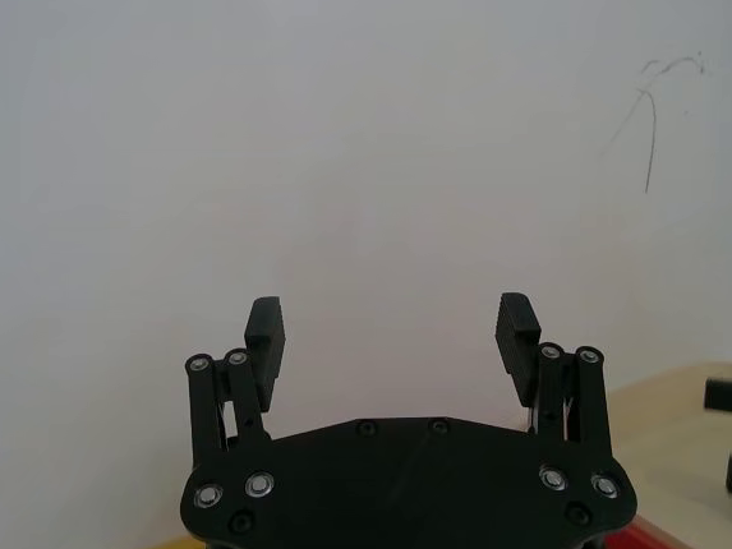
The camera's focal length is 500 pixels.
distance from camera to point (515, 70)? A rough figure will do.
42 cm
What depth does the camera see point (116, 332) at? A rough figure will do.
34 cm
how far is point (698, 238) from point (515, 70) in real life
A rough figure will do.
32 cm
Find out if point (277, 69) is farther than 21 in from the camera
no
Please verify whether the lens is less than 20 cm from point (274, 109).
no
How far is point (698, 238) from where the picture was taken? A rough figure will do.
57 cm
